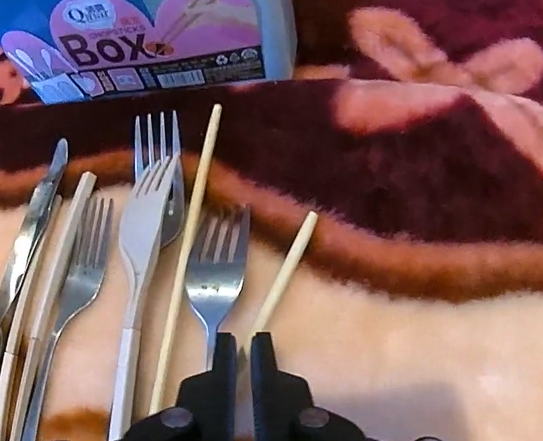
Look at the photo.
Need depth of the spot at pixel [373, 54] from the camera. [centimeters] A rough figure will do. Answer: About 22 centimeters.
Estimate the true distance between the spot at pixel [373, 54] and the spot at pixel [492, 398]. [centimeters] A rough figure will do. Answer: About 20 centimeters.
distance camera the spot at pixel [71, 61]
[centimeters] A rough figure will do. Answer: About 19 centimeters.
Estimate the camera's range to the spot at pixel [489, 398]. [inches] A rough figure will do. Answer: About 4 inches.
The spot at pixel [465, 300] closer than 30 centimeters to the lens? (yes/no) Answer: Yes.
